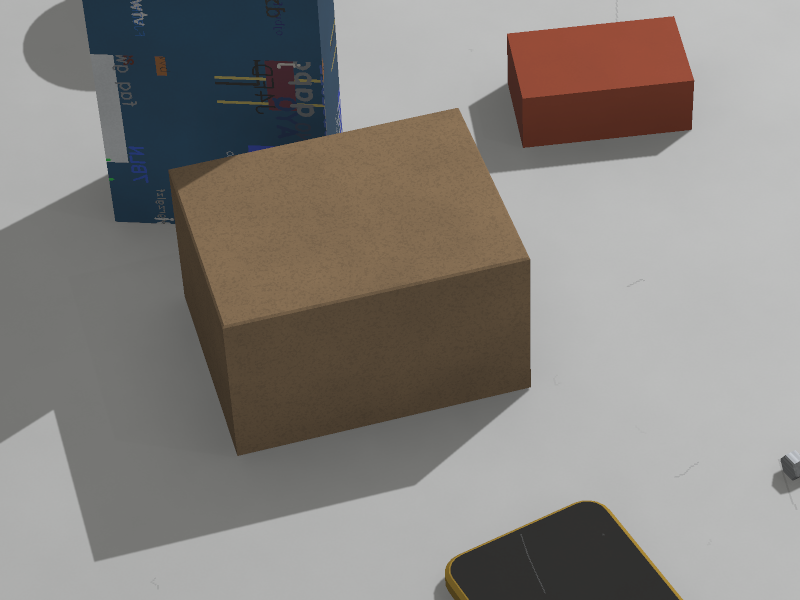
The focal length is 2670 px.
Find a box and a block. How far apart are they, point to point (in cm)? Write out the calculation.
Box: at (352, 279), depth ≈ 98.0 cm
Block: at (599, 81), depth ≈ 112.2 cm
Difference across the image ≈ 13.2 cm
Depth difference = 112.2 - 98.0 = 14.2 cm
Straight-line distance = √(difference across the image² + depth difference²) = √(13.2² + 14.2²) = 19.4 cm
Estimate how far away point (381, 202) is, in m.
1.010
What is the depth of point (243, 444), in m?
1.009
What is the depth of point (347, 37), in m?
1.193
